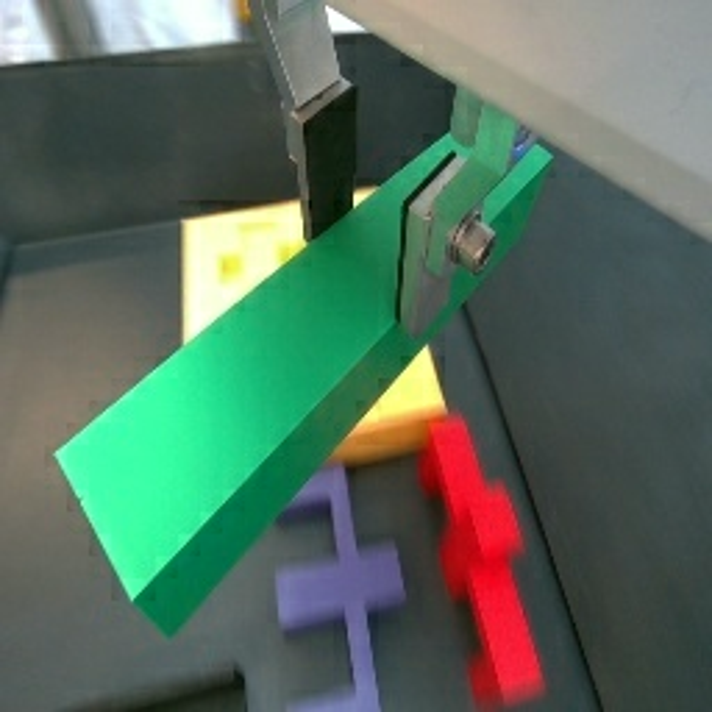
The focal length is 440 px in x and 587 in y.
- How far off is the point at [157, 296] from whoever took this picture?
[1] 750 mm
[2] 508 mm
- 2
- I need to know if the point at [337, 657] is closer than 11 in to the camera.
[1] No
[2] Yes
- 1
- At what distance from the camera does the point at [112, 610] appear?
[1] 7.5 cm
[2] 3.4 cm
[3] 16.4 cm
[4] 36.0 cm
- 4
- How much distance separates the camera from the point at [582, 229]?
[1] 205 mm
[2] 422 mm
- 2
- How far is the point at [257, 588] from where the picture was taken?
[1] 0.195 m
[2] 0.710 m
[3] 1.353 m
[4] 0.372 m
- 4
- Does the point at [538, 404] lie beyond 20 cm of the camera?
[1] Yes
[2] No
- 1
